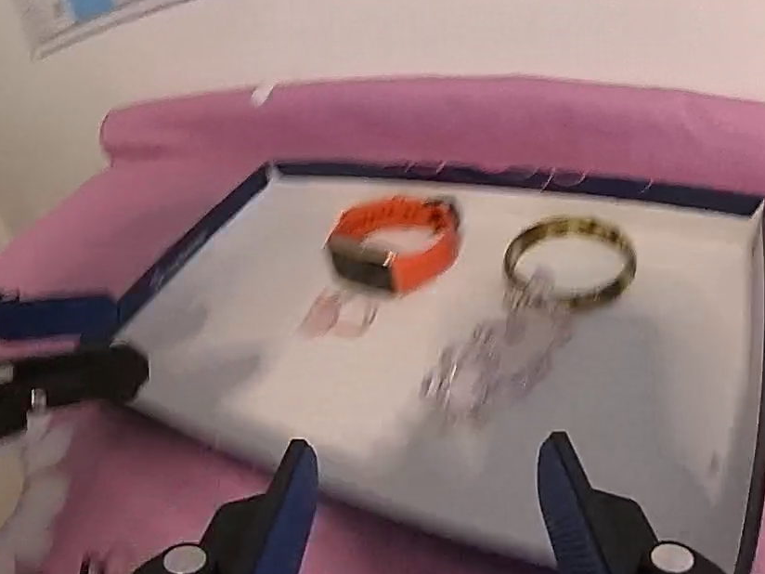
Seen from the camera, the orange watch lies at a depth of 268 mm.
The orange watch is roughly 65 mm across.
